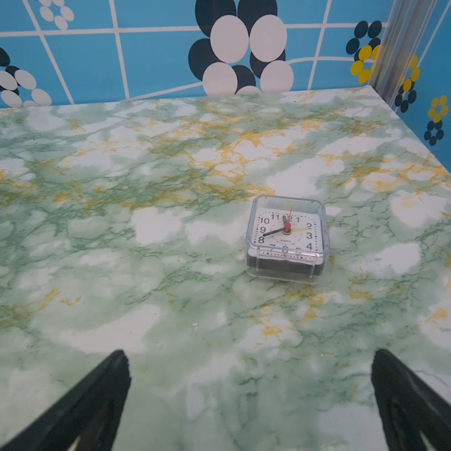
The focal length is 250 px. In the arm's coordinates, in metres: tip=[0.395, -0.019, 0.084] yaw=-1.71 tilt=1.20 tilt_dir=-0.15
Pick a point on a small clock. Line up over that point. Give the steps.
Small clock: pixel (286, 238)
Where the gripper would land: (238, 397)
Offset right in the picture ≈ 0.034 m
Offset up in the picture ≈ 0.088 m
Picture right, in the arm's axes = (cos(yaw), sin(yaw)) = (cos(-1.71), sin(-1.71)) = (-0.139, -0.990)
Picture up, in the arm's axes = (-sin(yaw), cos(yaw)) = (0.990, -0.139)
Move = offset right × picture right + offset up × picture up = 0.034 × (-0.139, -0.990) + 0.088 × (0.990, -0.139) = (0.082, -0.046) m
Target = tip + move = (0.395, -0.019) + (0.082, -0.046) = (0.477, -0.065) m
Length of the move = √(0.082² + (-0.046)²) = 0.094 m
Lined up already (within 0.02 m)? 0.094 ≥ 0.02, so no
